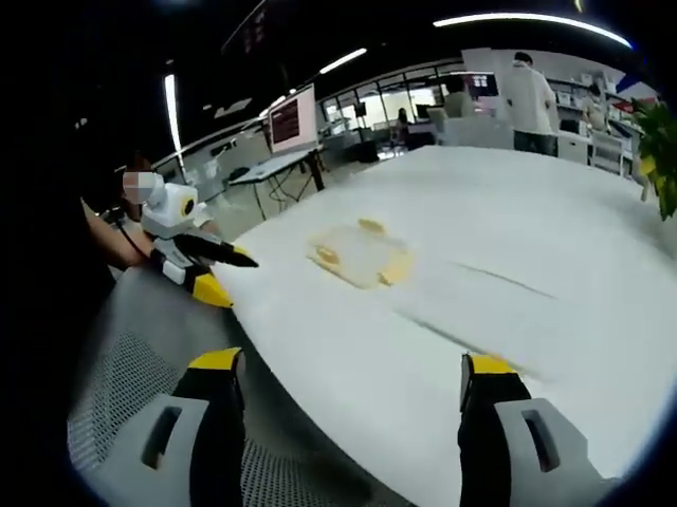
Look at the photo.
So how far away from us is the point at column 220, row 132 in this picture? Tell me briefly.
Estimated at 397.0 cm.

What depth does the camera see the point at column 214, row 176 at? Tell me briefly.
Maybe 414.8 cm.

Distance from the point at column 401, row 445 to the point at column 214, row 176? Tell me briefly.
They're about 537.2 cm apart.

